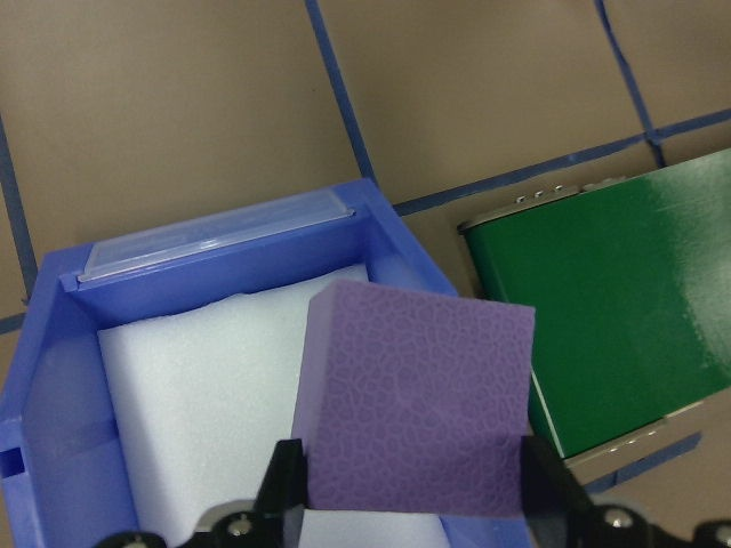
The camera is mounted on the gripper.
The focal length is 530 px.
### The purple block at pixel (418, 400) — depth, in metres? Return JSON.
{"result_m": 0.142}

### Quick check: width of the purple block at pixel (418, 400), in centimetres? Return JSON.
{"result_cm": 6.6}

